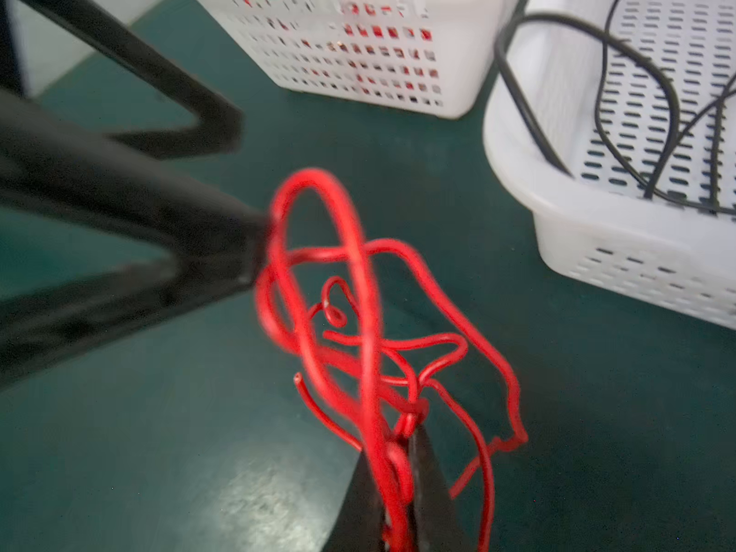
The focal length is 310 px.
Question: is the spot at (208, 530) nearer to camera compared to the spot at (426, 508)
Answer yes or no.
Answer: no

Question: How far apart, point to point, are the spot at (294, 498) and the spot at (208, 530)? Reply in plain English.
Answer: distance from the spot at (294, 498) to the spot at (208, 530) is roughly 1.9 in

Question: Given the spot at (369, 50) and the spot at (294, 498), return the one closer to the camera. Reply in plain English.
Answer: Comparing the spot at (369, 50) and the spot at (294, 498), the smaller distance from the camera belongs to the spot at (294, 498).

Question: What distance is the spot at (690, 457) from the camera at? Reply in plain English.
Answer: From the lens, the spot at (690, 457) is about 5.0 in away.

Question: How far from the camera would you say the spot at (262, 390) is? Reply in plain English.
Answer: Measured from the camera, the spot at (262, 390) is 7.6 in away.

